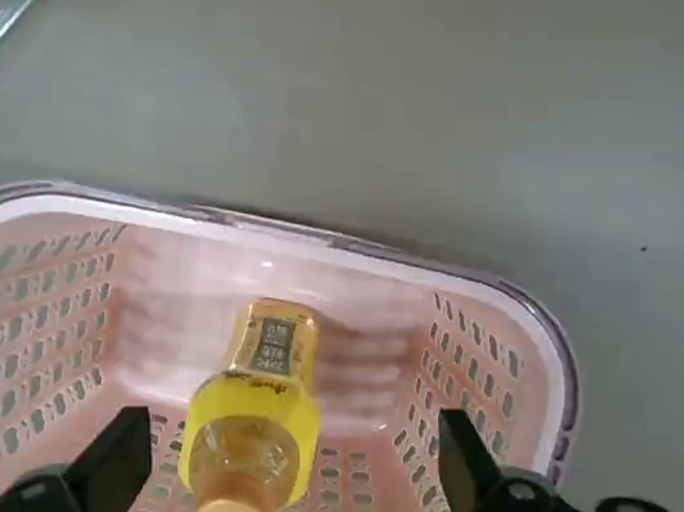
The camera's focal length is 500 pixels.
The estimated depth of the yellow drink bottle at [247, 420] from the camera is 213 mm.
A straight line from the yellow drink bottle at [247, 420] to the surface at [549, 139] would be 304 mm long.
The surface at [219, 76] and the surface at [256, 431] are 260 mm apart.
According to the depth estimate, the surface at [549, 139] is 382 mm from the camera.
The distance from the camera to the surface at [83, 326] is 335 mm.
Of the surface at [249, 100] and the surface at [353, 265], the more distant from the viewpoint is the surface at [249, 100].
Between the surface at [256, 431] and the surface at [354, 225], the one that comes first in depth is the surface at [256, 431].
